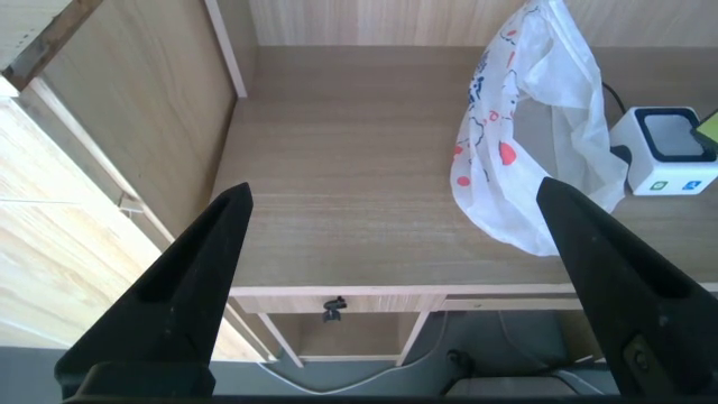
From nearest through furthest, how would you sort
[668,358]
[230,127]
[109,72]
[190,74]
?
[668,358] → [109,72] → [190,74] → [230,127]

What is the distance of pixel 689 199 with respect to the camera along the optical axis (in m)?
0.496

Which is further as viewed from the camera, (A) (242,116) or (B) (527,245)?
(A) (242,116)

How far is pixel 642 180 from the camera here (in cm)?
47.4

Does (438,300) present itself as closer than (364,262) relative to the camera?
No

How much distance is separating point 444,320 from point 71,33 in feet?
3.397

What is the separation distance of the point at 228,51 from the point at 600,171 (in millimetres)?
520

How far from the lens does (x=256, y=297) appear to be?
48.9 cm

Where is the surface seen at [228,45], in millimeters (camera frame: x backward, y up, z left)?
(-518, 229, 171)

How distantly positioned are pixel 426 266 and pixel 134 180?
0.317 m

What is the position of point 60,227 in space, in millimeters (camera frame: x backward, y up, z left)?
(-399, -16, 307)

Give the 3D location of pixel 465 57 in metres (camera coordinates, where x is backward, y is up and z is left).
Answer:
(-0.659, 0.271, -0.197)

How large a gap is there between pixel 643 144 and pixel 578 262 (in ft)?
1.594

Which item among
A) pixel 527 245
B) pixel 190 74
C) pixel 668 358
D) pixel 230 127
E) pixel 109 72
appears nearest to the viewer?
pixel 668 358

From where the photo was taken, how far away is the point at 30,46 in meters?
0.250

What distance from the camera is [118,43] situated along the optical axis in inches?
13.01

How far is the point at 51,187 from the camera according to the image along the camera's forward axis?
1.098ft

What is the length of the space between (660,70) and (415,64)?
426 millimetres

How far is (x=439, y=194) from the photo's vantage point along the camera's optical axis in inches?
19.43

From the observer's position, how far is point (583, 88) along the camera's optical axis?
0.518 metres

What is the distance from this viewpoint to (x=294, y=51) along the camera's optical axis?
66.2 cm

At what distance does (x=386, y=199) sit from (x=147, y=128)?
0.280 meters

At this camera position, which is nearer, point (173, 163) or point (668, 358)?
point (668, 358)
